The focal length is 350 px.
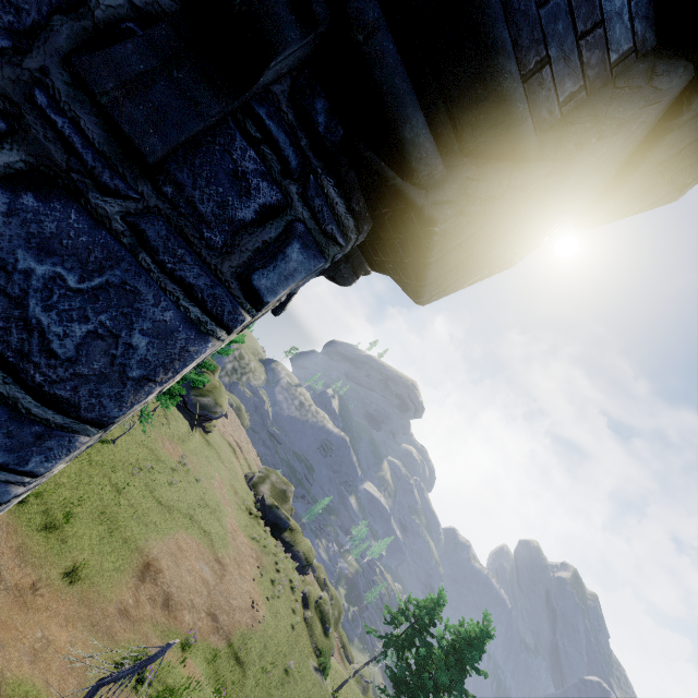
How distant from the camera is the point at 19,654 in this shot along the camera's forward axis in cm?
1117

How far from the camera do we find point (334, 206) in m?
1.81

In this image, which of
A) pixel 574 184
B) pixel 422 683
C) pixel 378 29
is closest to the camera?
pixel 378 29

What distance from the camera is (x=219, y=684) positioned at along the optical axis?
1925 centimetres

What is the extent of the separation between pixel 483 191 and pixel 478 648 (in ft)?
114

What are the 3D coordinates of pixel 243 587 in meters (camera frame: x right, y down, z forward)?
(-8.36, 18.94, 27.73)

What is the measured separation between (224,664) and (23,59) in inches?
1127

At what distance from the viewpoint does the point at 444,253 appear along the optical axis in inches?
67.6

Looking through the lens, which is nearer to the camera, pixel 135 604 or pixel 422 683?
pixel 135 604

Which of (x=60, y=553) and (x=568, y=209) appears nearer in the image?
(x=568, y=209)

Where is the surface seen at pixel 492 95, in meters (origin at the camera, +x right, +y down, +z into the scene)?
(0.56, -0.99, 1.37)

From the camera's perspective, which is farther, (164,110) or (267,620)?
(267,620)

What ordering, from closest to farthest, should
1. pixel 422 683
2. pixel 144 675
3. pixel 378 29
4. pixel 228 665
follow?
pixel 378 29 < pixel 144 675 < pixel 228 665 < pixel 422 683

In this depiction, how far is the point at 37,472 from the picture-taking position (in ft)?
5.91

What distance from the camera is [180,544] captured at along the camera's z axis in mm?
24078

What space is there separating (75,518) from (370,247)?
21914 millimetres

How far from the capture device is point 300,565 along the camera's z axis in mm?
40156

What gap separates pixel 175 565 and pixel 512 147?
2723cm

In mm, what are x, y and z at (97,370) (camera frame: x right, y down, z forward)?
(-1193, 101, 1656)

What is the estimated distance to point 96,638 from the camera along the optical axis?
1424 cm

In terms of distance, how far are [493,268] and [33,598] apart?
63.7 ft

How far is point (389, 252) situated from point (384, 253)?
9 cm

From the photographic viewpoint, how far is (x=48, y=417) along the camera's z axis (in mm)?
1662
